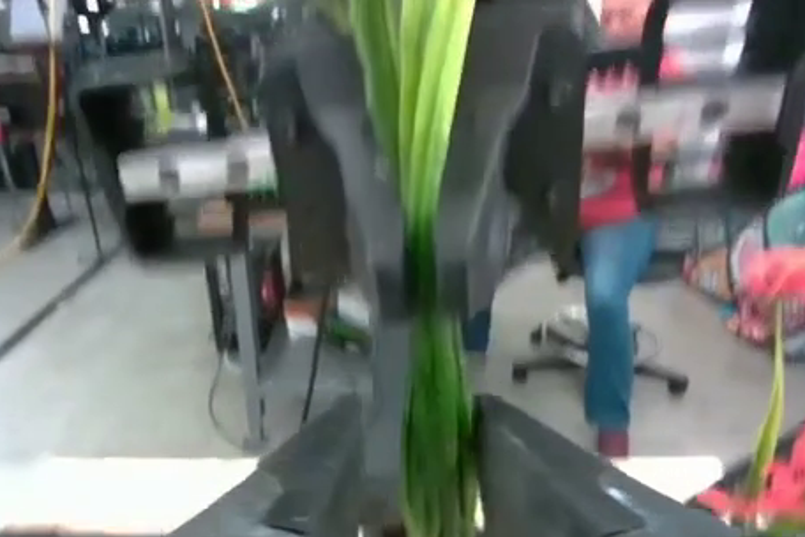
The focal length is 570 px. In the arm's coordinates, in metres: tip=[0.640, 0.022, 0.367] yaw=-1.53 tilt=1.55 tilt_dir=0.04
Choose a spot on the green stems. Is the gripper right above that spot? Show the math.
Green stems: pixel (431, 424)
Spot straight below the gripper: (417, 423)
Error right in the picture ~ 0.003 m
Error up in the picture ~ -0.005 m
Picture right, in the arm's axes = (cos(yaw), sin(yaw)) = (cos(-1.53), sin(-1.53)) = (0.041, -0.999)
Picture up, in the arm's axes = (-sin(yaw), cos(yaw)) = (0.999, 0.041)
Move = error right * picture right + error up * picture up = 0.003 * (0.041, -0.999) + (-0.005) * (0.999, 0.041) = (-0.005, -0.003) m
New position = tip + move = (0.640, 0.022) + (-0.005, -0.003) = (0.635, 0.019) m
Length of the move = sqrt((-0.005)**2 + (-0.003)**2) = 0.006 m
Lined up (within 0.02 m)? 0.006 < 0.02, so yes
